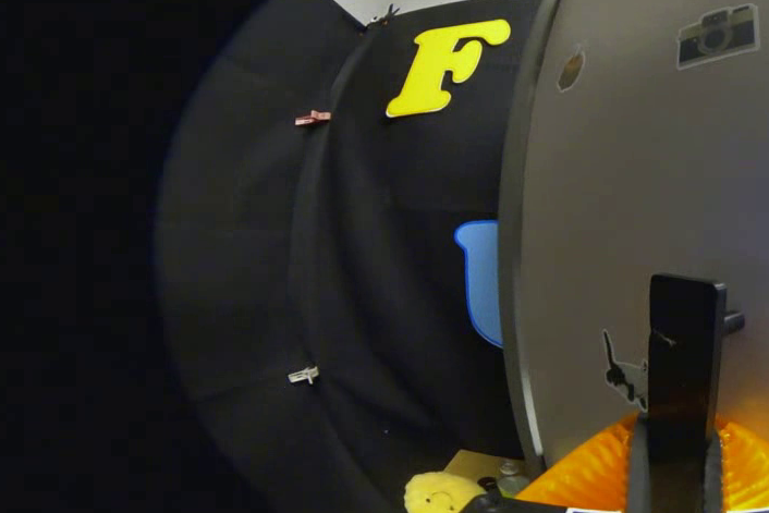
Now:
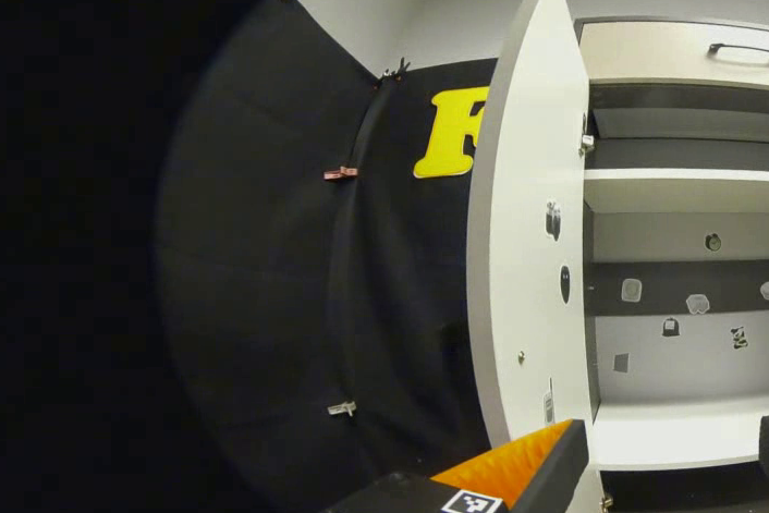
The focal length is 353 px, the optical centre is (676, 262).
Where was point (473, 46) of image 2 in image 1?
out of view
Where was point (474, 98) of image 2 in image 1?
[460, 34]
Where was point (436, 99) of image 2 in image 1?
[419, 38]
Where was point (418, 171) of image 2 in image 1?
[391, 110]
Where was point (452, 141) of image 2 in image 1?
[430, 77]
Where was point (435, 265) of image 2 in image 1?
[401, 212]
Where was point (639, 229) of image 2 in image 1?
hidden
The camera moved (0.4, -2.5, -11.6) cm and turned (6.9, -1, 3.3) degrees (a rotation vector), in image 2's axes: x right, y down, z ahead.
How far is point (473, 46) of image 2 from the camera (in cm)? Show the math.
In image 1: out of view, so can't triangulate
Depth by eye ≈ 76.2 cm
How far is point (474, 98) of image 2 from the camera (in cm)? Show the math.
In image 1: (460, 34)
Lens distortion: too large to triangulate
Depth by eye ≈ 73.7 cm
